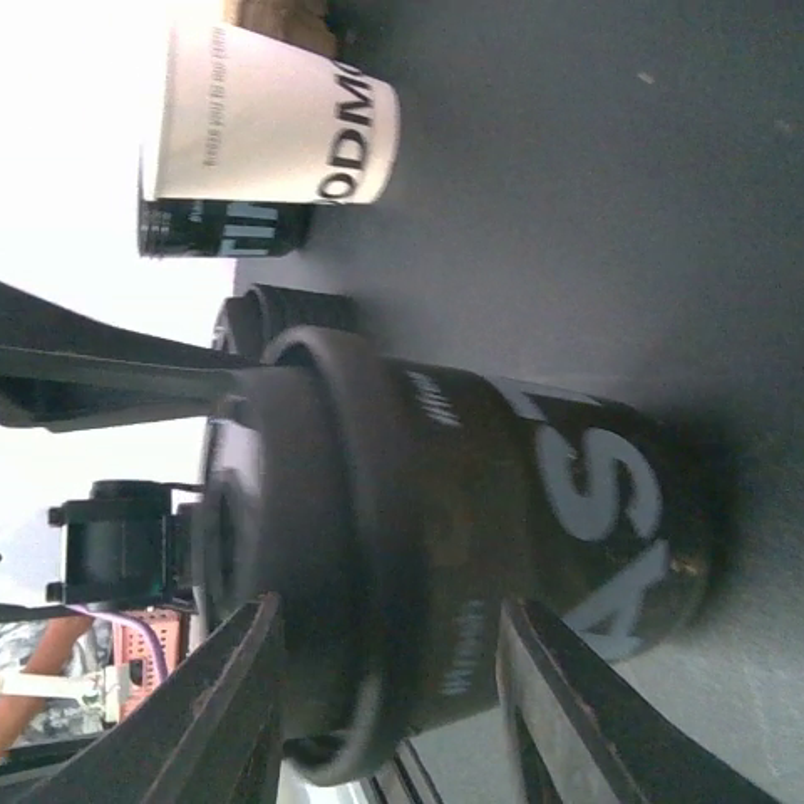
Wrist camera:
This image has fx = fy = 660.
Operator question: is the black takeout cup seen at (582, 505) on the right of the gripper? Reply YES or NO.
YES
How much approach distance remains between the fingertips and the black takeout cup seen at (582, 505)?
roughly 3.5 centimetres
